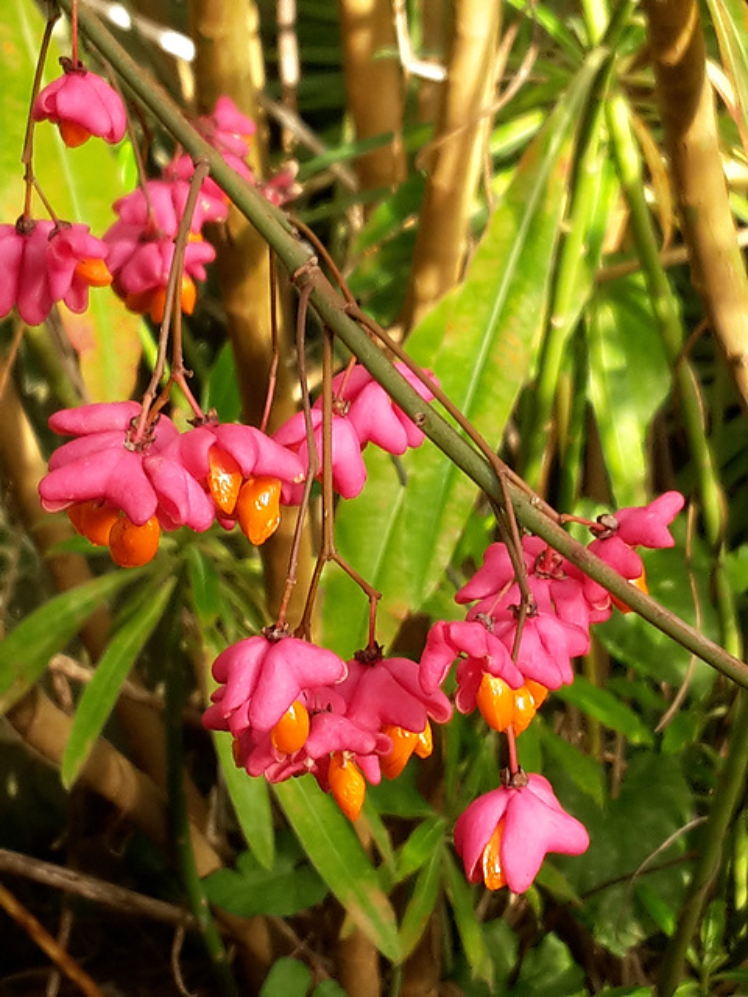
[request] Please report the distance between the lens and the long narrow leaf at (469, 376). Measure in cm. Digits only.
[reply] 20.9
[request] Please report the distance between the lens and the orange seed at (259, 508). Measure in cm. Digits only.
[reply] 15.6
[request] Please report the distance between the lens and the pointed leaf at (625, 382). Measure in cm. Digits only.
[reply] 26.1
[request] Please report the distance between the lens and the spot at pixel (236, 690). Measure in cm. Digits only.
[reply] 15.2
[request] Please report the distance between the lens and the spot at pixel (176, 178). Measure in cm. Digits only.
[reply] 19.8
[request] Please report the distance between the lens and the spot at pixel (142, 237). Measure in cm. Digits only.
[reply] 19.0
